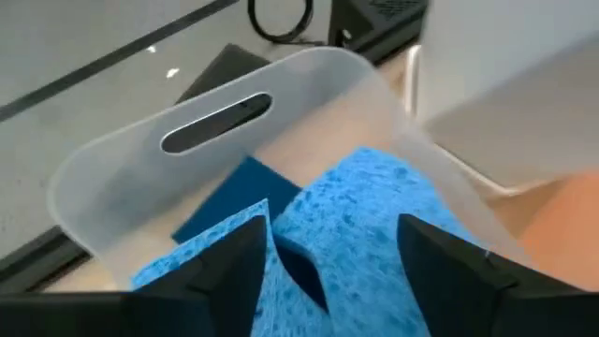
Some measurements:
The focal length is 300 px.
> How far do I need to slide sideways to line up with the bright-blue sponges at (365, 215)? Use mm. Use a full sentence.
Lining my fingers up with the bright-blue sponges at (365, 215) takes a sideways move of 16 millimetres right.
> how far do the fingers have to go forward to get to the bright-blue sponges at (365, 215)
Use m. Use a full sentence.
Moving straight along its axis, the tool tip reaches the level of the bright-blue sponges at (365, 215) after 0.014 metres.
